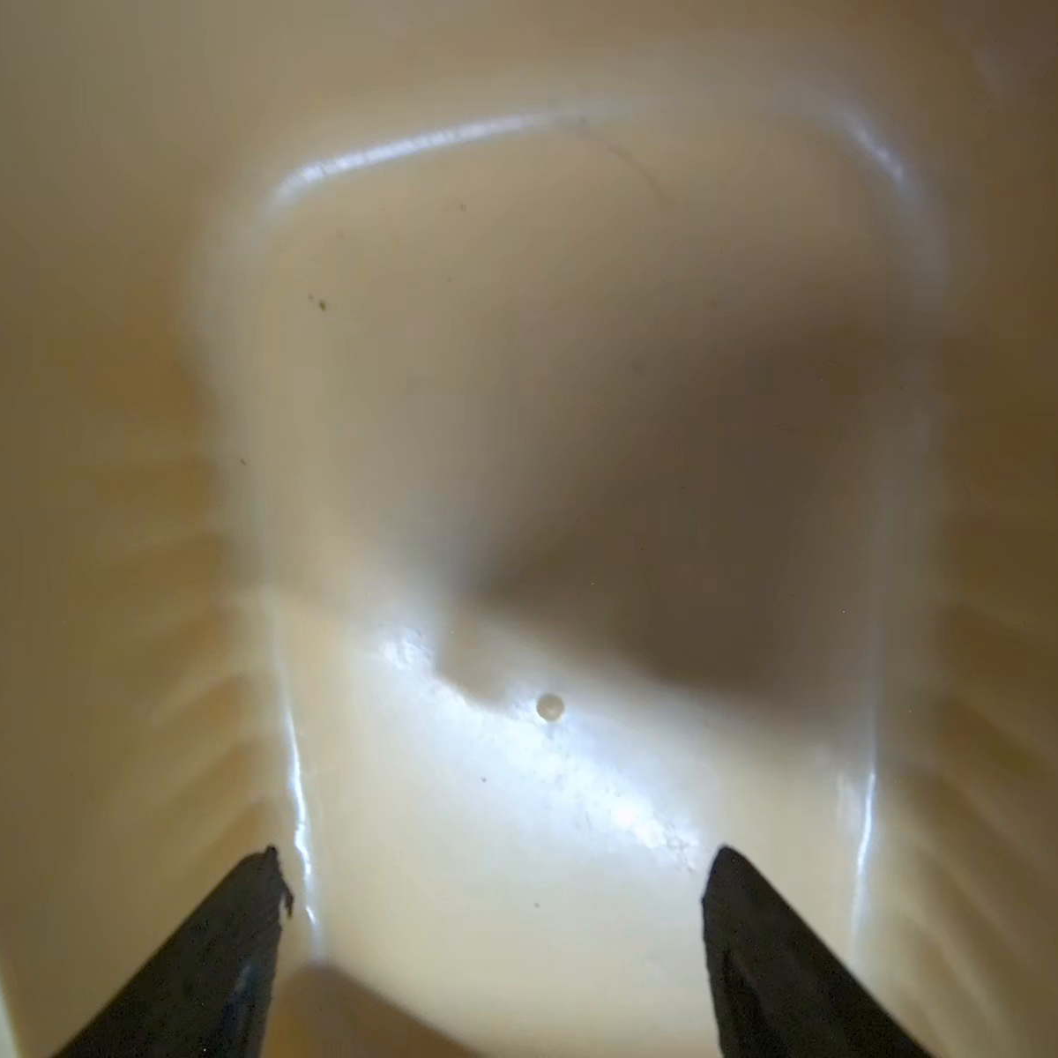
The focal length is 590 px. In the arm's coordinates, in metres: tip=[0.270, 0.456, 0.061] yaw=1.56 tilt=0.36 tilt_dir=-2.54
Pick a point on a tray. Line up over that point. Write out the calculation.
Tray: pixel (559, 412)
Where the gripper would land: (523, 746)
Error right in the image ≈ 0.006 m
Error up in the image ≈ 0.069 m
Image right, in the arm's axes = (cos(yaw), sin(yaw)) = (cos(1.56), sin(1.56)) = (0.011, 1.000)
Image up, in the arm's axes = (-sin(yaw), cos(yaw)) = (-1.000, 0.011)
Move = error right * image right + error up * image up = 0.006 * (0.011, 1.000) + 0.069 * (-1.000, 0.011) = (-0.069, 0.007) m
Target = tip + move = (0.270, 0.456) + (-0.069, 0.007) = (0.201, 0.463) m
Length of the move = sqrt((-0.069)^2 + 0.007^2) = 0.069 m
Already lined up (within 0.02 m)? 0.069 >= 0.02, so no
